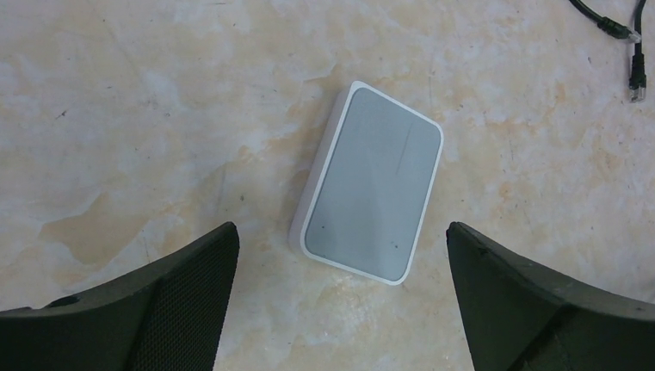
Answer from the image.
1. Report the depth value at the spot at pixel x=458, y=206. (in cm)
Its depth is about 25.6 centimetres.
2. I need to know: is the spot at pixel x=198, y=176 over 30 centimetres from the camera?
no
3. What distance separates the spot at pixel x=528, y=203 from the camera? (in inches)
The spot at pixel x=528, y=203 sits about 11.1 inches away.
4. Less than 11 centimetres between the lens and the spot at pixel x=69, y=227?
no
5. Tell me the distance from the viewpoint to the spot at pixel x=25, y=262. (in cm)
16.7 centimetres from the camera.
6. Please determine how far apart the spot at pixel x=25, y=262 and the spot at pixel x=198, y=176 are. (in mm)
Just about 81 millimetres.
